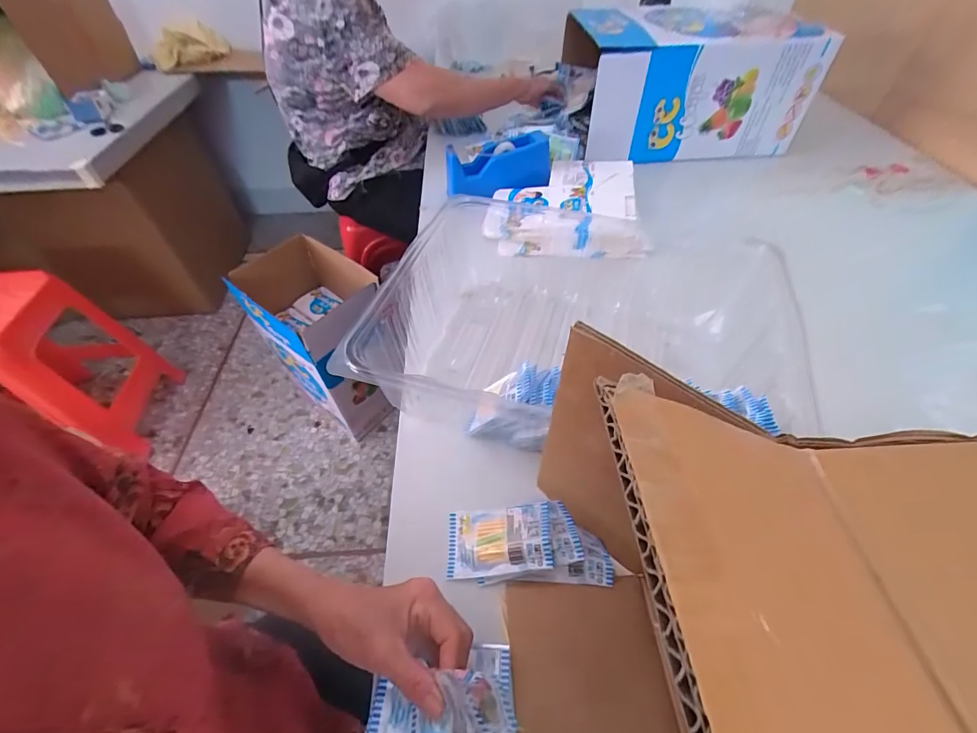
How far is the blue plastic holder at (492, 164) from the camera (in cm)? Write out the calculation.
Endpoints: (446, 176), (550, 158)
Actual size ≈ 20.8 cm
Apparent size = √((550 − 446)² + (176 − 158)²) = 106 px
Focal length ≈ 410 px
Distance = focal length × actual size ÷ apparent size = 410 × 20.8 ÷ 106 = 80.5 cm
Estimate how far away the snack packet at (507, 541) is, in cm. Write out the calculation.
Endpoints: (448, 549), (551, 537)
Actual size ≈ 10.3 cm
Apparent size = √((551 − 448)² + (549 − 537)²) = 104 px
Distance = focal length × actual size ÷ apparent size = 410 × 10.3 ÷ 104 = 40.6 cm
